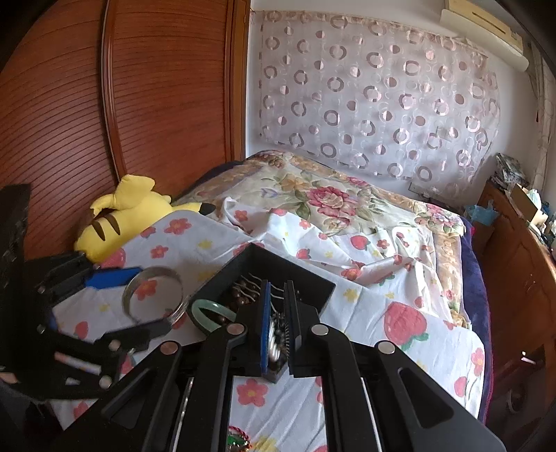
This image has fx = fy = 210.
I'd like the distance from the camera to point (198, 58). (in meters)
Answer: 0.707m or so.
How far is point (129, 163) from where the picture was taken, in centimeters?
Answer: Around 67.5cm.
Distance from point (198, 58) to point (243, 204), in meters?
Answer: They're about 0.774m apart.
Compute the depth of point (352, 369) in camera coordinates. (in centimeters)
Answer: I'd say 5.5cm.
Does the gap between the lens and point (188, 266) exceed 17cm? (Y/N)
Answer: Y
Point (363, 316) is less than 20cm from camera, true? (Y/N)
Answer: N
